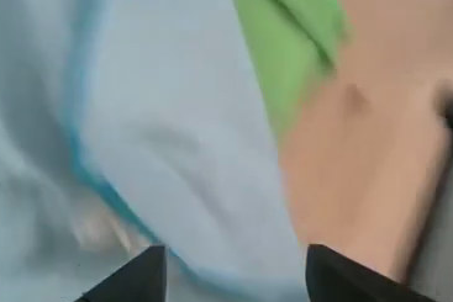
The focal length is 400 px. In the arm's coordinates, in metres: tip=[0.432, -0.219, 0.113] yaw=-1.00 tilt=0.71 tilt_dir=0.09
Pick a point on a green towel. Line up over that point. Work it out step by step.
Green towel: at (290, 12)
Where the gripper would land: (142, 285)
Offset right in the image ≈ 0.080 m
Offset up in the image ≈ 0.169 m
Image right, in the arm's axes = (cos(yaw), sin(yaw)) = (cos(-1.00), sin(-1.00)) = (0.540, -0.841)
Image up, in the arm's axes = (-sin(yaw), cos(yaw)) = (0.841, 0.540)
Move = offset right · image right + offset up · image up = 0.080 · (0.540, -0.841) + 0.169 · (0.841, 0.540) = (0.185, 0.024) m
Target = tip + move = (0.432, -0.219) + (0.185, 0.024) = (0.617, -0.195) m
Distance to move = √(0.185² + 0.024²) = 0.187 m
Lined up to begin with (within 0.02 m)? 0.187 ≥ 0.02, so no
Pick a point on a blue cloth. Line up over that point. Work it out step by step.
Blue cloth: at (46, 89)
Where the gripper would land: (142, 285)
Offset right in the image ≈ -0.059 m
Offset up in the image ≈ 0.103 m
Image right, in the arm's axes = (cos(yaw), sin(yaw)) = (cos(-1.00), sin(-1.00)) = (0.540, -0.841)
Image up, in the arm's axes = (-sin(yaw), cos(yaw)) = (0.841, 0.540)
Move = offset right · image right + offset up · image up = -0.059 · (0.540, -0.841) + 0.103 · (0.841, 0.540) = (0.055, 0.105) m
Target = tip + move = (0.432, -0.219) + (0.055, 0.105) = (0.487, -0.114) m
Distance to move = √(0.055² + 0.105²) = 0.119 m
Lined up to begin with (within 0.02 m)? 0.119 ≥ 0.02, so no
